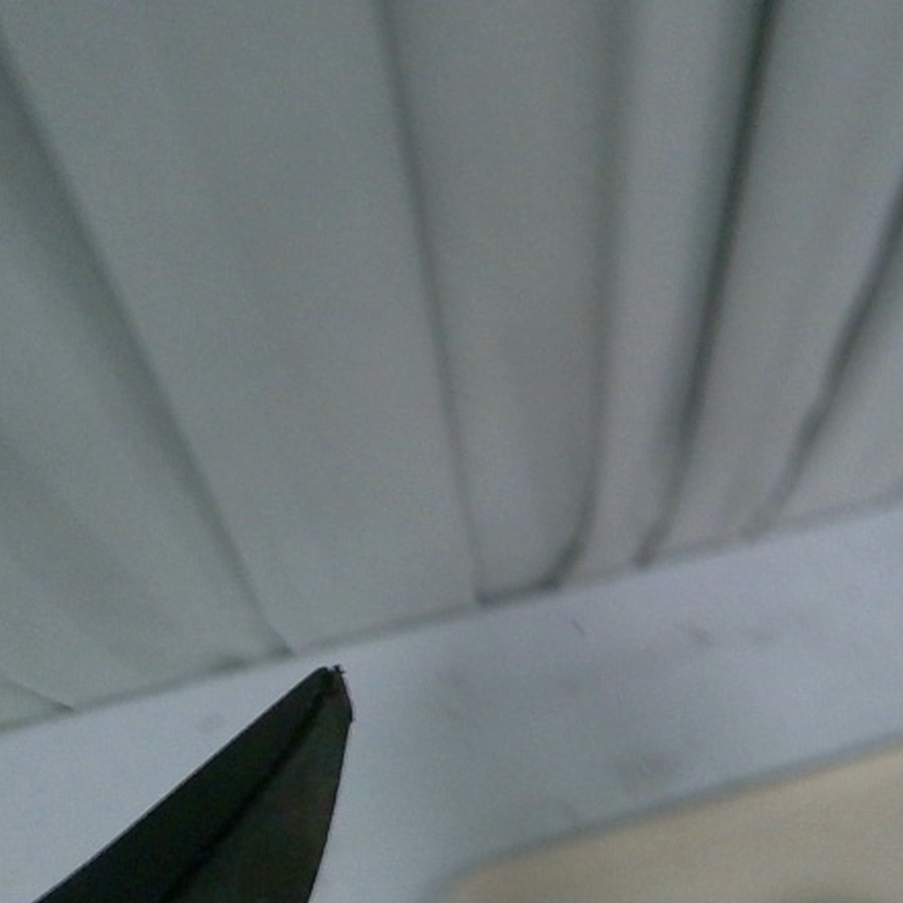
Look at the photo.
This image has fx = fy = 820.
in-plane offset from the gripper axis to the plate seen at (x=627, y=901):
right by 0.017 metres, down by 0.241 metres
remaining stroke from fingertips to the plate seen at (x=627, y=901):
0.131 metres
